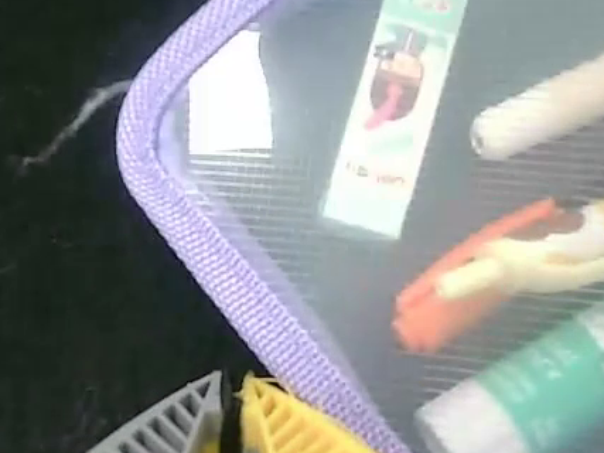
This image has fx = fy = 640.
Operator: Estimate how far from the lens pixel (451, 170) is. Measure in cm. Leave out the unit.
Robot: 14.2
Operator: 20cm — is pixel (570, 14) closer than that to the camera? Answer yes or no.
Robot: yes
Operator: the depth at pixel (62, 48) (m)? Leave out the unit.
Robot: 0.163
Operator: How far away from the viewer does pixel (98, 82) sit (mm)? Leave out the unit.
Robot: 163
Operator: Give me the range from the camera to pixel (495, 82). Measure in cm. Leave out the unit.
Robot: 16.0
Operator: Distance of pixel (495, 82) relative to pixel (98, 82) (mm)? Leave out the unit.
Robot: 98
